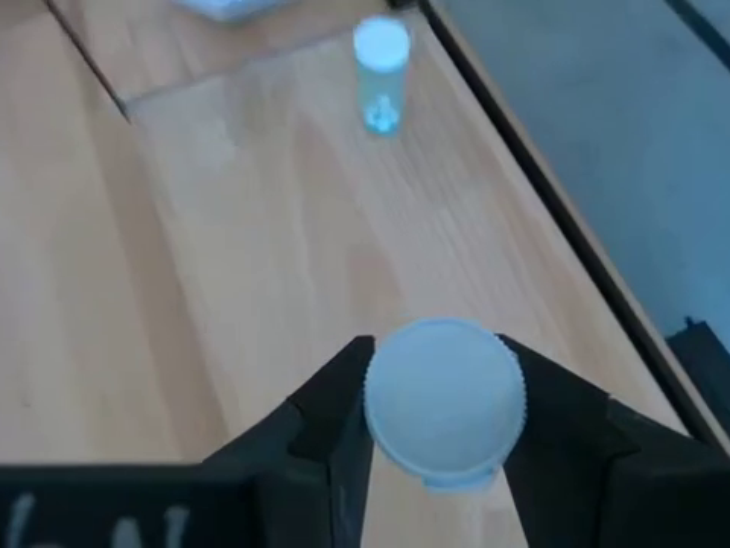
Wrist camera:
Query: In the actual world, the small medicine bottle at (444, 399) is how far from the point at (356, 116)?
A: 0.729 meters
B: 0.244 meters
C: 0.422 meters
Result: B
Query: How far is the small medicine bottle at (444, 399) from where the picture was taken?
A: 0.115 meters
B: 0.055 meters
C: 0.166 meters
D: 0.080 meters
Result: D
Query: So which is further, the point at (528, 79) or the point at (356, 116)?
A: the point at (356, 116)
B: the point at (528, 79)
Result: B
Query: Could you tell me how far apart the point at (420, 32) and the point at (122, 209) really are?
A: 0.425 meters
B: 0.795 meters
C: 0.227 meters
D: 1.488 meters
Result: C
Query: Distance, the point at (227, 146) to the point at (554, 72)?
A: 0.364 meters
B: 2.657 meters
C: 1.370 meters
D: 0.706 meters
Result: C
Query: the point at (554, 72) or the point at (268, 23) nearer to camera
A: the point at (554, 72)
B: the point at (268, 23)
Result: B
Query: Along the viewing direction, how far away is the point at (420, 32)?
A: 0.174 meters
B: 0.095 meters
C: 0.316 meters
Result: C
Query: The point at (268, 23) to the point at (528, 79), how far?
A: 2.548 meters
B: 1.195 meters
C: 5.432 meters
D: 0.561 meters
Result: B
